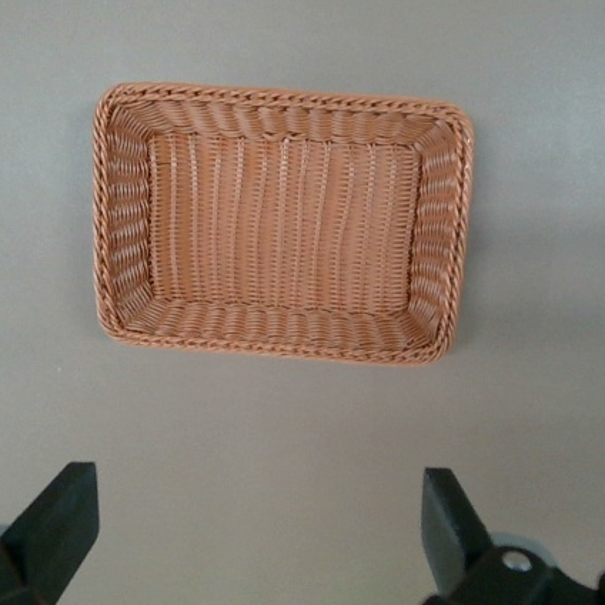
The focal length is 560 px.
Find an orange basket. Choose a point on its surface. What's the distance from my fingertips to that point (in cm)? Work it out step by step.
Where the fingertips would meet: at (260, 497), depth ≈ 16.4 cm
Orange basket: at (273, 221), depth ≈ 56.7 cm
Forward = object depth - fingertip depth = 56.7 - 16.4 = 40.3 cm
Right of the fingertips ≈ -1.3 cm
Down from the fingertips ≈ -13.1 cm
Straight-line distance = √(forward² + right² + down²) = √(40.3² + (-1.3)² + (-13.1)²) = 42.4 cm
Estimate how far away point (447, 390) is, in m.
0.598
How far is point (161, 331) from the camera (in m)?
0.545
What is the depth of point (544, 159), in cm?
55.2
